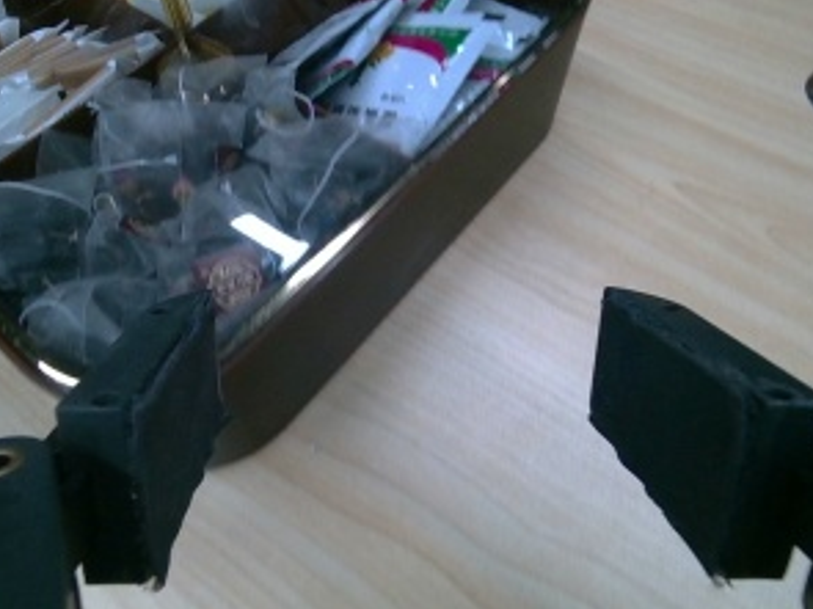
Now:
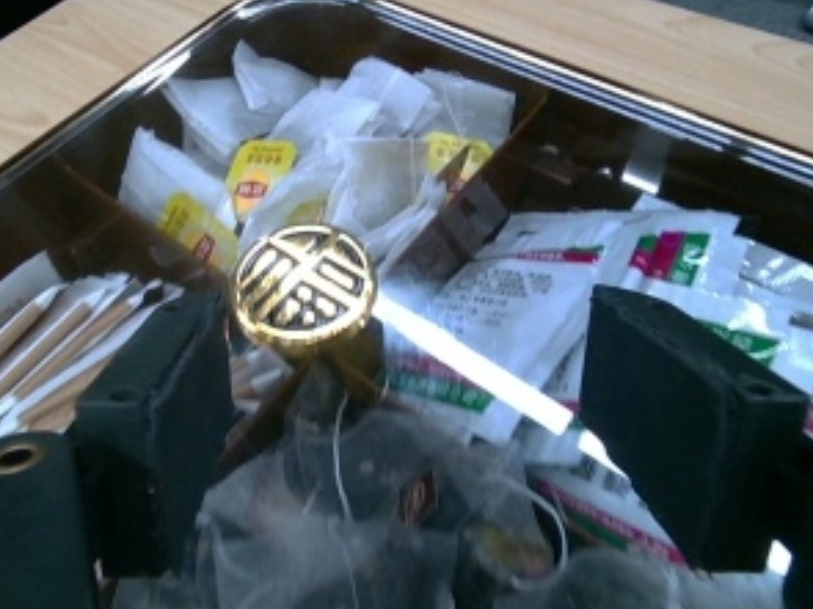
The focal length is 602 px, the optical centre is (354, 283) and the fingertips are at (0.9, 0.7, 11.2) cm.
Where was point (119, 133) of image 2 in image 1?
out of view
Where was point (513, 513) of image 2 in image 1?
[282, 101]
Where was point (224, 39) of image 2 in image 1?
out of view
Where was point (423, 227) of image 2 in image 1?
out of view
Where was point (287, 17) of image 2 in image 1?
out of view
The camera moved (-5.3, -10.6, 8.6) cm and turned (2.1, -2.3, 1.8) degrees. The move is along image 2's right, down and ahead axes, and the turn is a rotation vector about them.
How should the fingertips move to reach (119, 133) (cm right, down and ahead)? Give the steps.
In image 1: out of view, so can't triangulate
Depth: about 21.9 cm
Right of the camera = (x - centre x) * depth / focal length = (119 - 354) * 21.9 / 602 = -8.5 cm
Down from the camera = (y - centre y) * depth / focal length = (133 - 283) * 21.9 / 602 = -5.5 cm
From the fingertips = (right, down, depth) - fingertips = (-8.5, -5.5, 21.9) - (0.9, 0.7, 11.2) = (-9.4, -6.2, 10.7) cm
Would closing now pinch that exact spot? no
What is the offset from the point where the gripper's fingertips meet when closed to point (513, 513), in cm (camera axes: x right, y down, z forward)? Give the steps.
In image 1: (282, 101)
Lens distortion: small
With the camera's turn undone = (282, 101) rotated by (-2.1, 2.3, -1.8) degrees = (302, 127)
Disparity in y = 127 - 513 = -386 px
Pixels from centre = 127 - 283 = -156 px
Depth = (focal length * move down - pixels from centre * move ahead) / disparity = (602 * (-10.6) - (-156) * 8.6) / (-386) = (-6381.2 - (-1341.6)) / (-386) = -5039.6 / (-386) = 13.1 cm
Right of the camera = (x - centre x) * depth / focal length = (513 - 354) * 13.1 / 602 = 3.5 cm
Down from the camera = (y - centre y) * depth / focal length = (513 - 283) * 13.1 / 602 = 5.0 cm
From the fingertips = (right, down, depth) - fingertips = (3.5, 5.0, 13.1) - (0.9, 0.7, 11.2) = (2.6, 4.3, 1.9) cm
Would closing now pinch that exact spot? no
